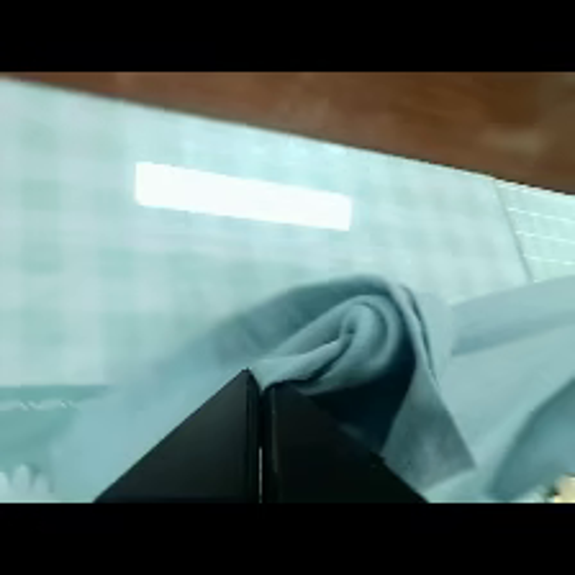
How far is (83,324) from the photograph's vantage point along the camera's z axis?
0.60 m

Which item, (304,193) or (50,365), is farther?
(304,193)

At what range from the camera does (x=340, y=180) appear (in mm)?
875

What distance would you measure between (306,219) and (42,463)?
44.7 centimetres

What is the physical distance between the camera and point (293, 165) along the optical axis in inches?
33.26

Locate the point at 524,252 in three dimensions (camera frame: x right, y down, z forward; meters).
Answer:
(0.419, -0.073, 1.003)

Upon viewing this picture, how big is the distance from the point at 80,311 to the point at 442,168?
65.3 cm

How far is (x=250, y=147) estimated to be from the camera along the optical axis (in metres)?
0.82

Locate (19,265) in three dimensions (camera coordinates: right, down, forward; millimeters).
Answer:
(-243, -31, 603)

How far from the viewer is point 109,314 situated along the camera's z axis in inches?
24.44

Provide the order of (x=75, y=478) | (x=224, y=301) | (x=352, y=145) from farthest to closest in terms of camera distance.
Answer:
(x=352, y=145), (x=224, y=301), (x=75, y=478)

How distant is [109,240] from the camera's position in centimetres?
66.2

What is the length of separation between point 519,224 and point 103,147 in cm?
69.0

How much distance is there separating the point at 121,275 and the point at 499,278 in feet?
1.93

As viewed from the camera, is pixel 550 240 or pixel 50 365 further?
pixel 550 240

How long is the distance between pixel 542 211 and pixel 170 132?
68.1 centimetres

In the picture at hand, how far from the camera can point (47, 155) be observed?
67.8cm

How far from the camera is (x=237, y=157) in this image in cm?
80.2

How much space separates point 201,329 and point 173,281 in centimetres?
6.3

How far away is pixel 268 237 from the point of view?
0.77m

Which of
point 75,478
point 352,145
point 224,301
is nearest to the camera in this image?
point 75,478

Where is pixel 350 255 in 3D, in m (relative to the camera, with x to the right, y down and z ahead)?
(0.110, -0.056, 0.818)

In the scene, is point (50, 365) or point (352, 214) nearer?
point (50, 365)
